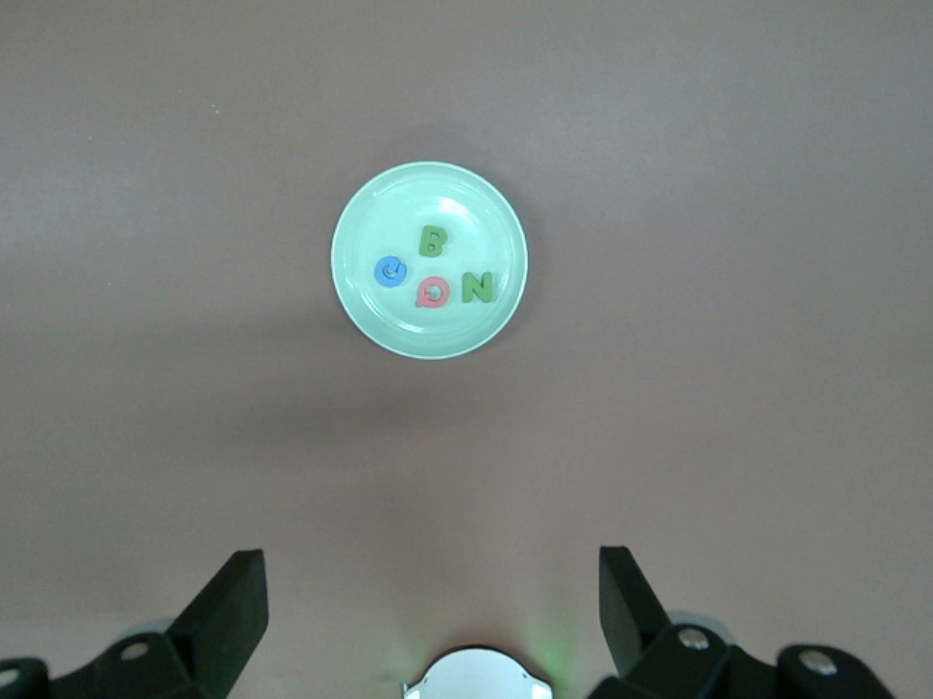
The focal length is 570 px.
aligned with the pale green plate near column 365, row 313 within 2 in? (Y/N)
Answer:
N
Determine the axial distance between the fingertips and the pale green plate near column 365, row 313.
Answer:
437 mm
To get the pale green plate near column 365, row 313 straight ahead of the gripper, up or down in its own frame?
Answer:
up
